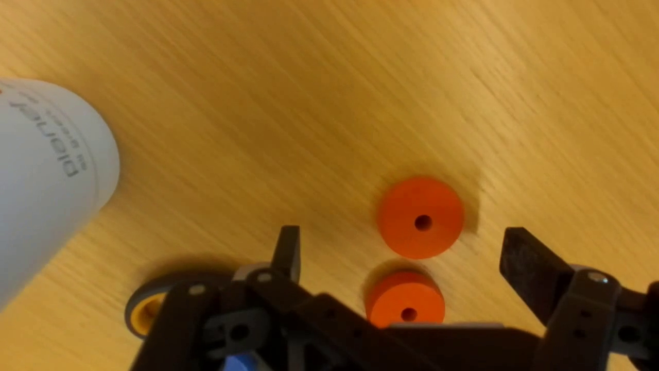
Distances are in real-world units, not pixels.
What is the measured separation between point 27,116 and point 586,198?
0.217 metres

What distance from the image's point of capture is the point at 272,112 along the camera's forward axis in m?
0.152

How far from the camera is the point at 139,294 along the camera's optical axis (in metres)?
0.165

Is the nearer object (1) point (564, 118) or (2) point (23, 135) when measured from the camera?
(2) point (23, 135)

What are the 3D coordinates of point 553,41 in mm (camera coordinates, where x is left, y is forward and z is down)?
(-88, 149, -58)

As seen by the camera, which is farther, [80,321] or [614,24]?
[80,321]

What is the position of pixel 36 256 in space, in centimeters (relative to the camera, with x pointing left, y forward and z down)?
(8.6, 11.1, 2.0)

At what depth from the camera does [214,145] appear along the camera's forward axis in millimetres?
156

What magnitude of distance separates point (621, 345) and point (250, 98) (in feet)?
0.490

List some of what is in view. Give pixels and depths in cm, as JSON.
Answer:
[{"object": "round orange block", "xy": [420, 217], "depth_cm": 16.7}]

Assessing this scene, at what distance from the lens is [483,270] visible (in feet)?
0.595

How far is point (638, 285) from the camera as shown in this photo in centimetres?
18.8

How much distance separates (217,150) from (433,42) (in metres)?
0.097

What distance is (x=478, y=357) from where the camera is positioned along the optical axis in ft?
0.282

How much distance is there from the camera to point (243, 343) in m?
0.114

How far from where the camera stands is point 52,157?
11.8 centimetres

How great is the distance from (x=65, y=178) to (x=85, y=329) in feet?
0.315

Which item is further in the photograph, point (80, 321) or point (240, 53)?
point (80, 321)
